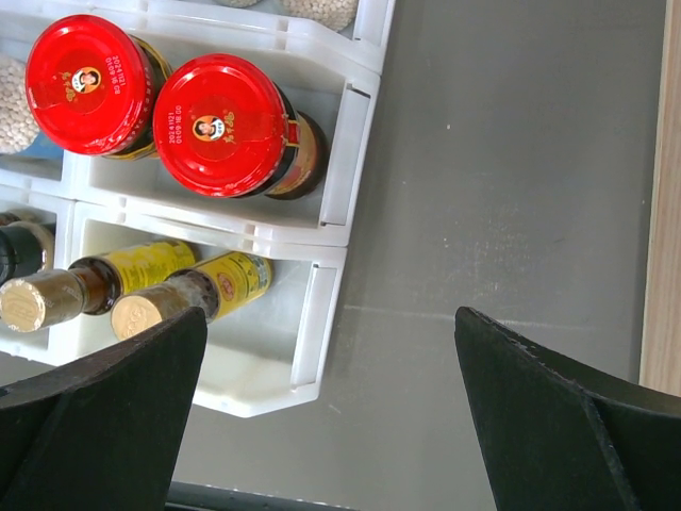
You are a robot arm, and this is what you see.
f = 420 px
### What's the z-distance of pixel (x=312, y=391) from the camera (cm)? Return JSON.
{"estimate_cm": 31.7}

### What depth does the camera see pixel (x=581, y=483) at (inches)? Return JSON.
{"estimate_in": 2.9}

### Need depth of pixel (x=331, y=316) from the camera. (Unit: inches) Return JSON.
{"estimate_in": 12.2}

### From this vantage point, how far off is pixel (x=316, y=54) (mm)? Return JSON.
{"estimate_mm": 246}

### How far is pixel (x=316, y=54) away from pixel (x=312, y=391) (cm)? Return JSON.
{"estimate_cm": 23.3}

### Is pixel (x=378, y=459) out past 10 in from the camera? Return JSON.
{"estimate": true}

